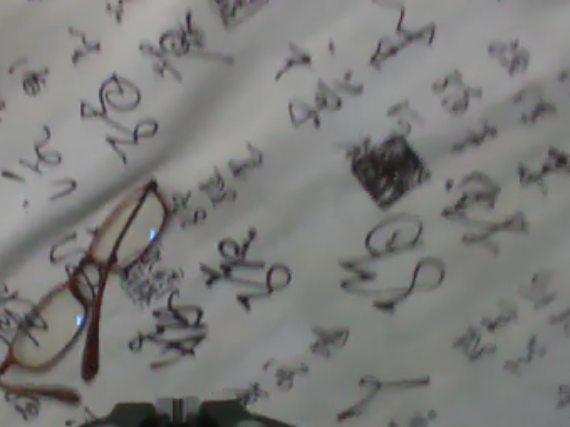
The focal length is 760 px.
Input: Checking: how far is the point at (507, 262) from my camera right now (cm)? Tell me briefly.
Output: The depth of the point at (507, 262) is 40.1 centimetres.
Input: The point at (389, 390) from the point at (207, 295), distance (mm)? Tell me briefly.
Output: The distance separating the point at (389, 390) and the point at (207, 295) is roughly 107 millimetres.
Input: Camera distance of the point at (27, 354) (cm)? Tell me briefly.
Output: Along the camera's viewing axis, the point at (27, 354) is 39.8 centimetres out.
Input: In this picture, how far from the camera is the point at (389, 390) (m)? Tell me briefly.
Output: The point at (389, 390) lies at roughly 0.405 metres from the camera.
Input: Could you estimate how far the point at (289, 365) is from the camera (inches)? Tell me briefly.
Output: The camera sees the point at (289, 365) at a depth of 15.8 inches.
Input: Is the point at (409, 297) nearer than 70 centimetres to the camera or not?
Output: yep
